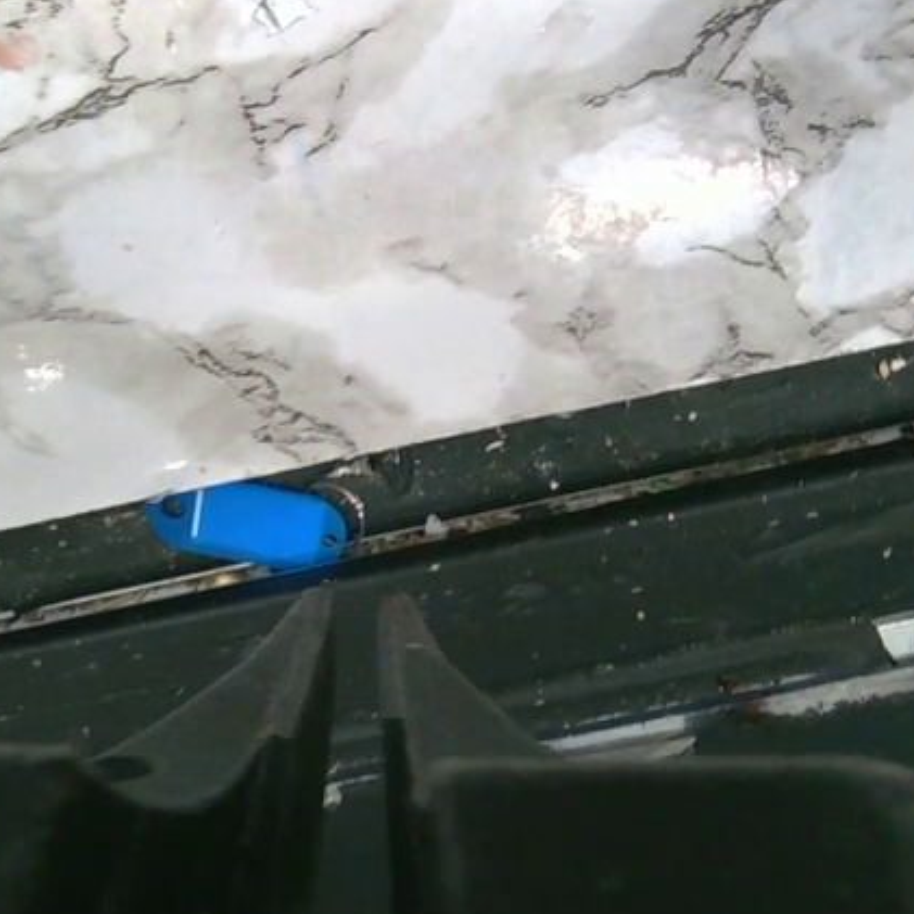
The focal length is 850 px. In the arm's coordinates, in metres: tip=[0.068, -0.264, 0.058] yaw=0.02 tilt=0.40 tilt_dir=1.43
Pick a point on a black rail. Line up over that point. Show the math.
Black rail: at (737, 441)
Going straight down, the gripper lands at: (350, 460)
Gap right in the picture: about 0.095 m
Gap up in the picture: about 0.002 m
Picture right, in the arm's axes = (cos(yaw), sin(yaw)) = (cos(0.02), sin(0.02)) = (1.000, 0.020)
Picture up, in the arm's axes = (-sin(yaw), cos(yaw)) = (-0.020, 1.000)
Move = gap right * picture right + gap up * picture up = 0.095 * (1.000, 0.020) + 0.002 * (-0.020, 1.000) = (0.095, 0.004) m
Goal = tip + move = (0.068, -0.264) + (0.095, 0.004) = (0.163, -0.260) m
Distance to move = sqrt(0.095^2 + 0.004^2) = 0.095 m
Lined up before moving (within 0.02 m)? 0.095 >= 0.02, so no
